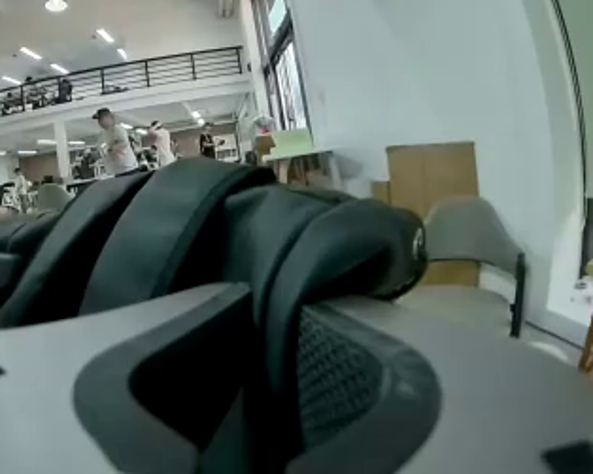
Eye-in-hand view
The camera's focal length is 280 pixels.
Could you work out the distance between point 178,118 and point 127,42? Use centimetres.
207

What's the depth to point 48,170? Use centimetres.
538

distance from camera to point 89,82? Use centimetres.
463

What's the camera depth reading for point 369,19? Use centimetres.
135

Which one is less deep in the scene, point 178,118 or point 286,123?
point 286,123

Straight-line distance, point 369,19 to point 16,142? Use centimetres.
825

